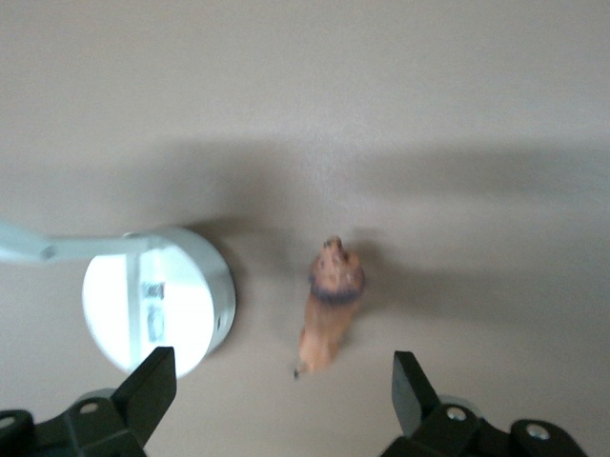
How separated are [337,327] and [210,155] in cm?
16.3

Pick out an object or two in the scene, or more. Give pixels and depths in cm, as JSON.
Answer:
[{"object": "lion statue", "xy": [331, 303], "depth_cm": 20.6}]

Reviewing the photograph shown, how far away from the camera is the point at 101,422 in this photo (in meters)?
0.10

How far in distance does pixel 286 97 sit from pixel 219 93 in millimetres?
53

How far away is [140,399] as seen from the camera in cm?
12.0

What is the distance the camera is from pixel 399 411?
0.14 metres

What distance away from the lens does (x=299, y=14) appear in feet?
0.84

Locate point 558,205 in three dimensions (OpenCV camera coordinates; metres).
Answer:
(0.159, -0.017, 0.233)

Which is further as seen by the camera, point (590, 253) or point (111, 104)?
point (111, 104)

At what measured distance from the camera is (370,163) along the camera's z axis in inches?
10.16

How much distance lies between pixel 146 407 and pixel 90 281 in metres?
0.20

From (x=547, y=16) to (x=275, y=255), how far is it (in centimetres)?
23.3

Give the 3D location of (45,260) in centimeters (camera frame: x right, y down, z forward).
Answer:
(-13.4, 1.4, 18.6)

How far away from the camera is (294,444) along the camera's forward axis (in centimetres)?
30.7

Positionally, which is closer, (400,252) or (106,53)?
(400,252)

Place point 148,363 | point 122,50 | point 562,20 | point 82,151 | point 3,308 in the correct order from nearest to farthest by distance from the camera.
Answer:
point 148,363, point 562,20, point 122,50, point 82,151, point 3,308

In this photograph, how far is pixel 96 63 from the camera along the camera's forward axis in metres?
0.30

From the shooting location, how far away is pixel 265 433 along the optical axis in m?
0.31
